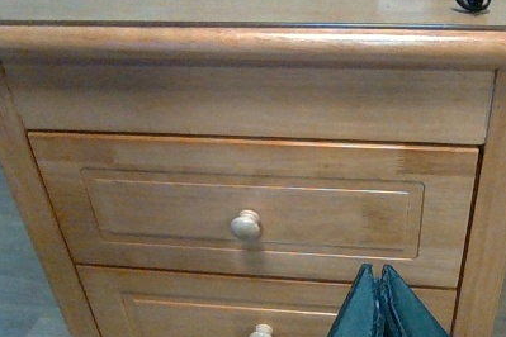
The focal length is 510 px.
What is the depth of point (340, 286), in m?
0.465
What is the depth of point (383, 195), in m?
0.406
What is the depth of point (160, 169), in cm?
41.7
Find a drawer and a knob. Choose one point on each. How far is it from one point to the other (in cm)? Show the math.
Drawer: pixel (146, 202), depth ~ 43.6 cm
Knob: pixel (247, 221), depth ~ 41.4 cm
Difference across the image ~ 9.2 cm
Depth difference = 43.6 - 41.4 = 2.2 cm
Straight-line distance = sqrt(difference across the image**2 + depth difference**2) = sqrt(9.2**2 + 2.2**2) = 9.5 cm
